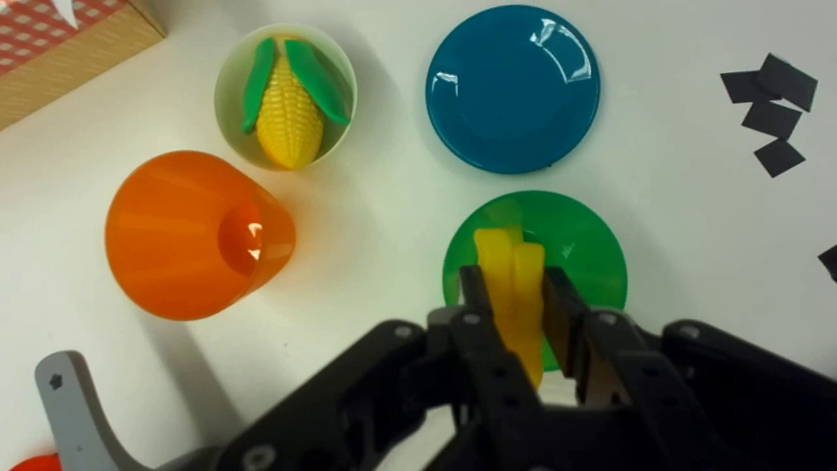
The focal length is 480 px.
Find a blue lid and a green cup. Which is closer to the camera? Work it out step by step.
Blue lid: at (513, 91), depth ≈ 27.5 cm
Green cup: at (588, 242), depth ≈ 20.3 cm
Depths: 20.3 < 27.5
Closer: green cup
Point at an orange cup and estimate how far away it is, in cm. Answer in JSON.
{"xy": [176, 223], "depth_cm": 25.8}
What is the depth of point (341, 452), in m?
0.085
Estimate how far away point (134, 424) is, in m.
0.298
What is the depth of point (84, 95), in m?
0.306
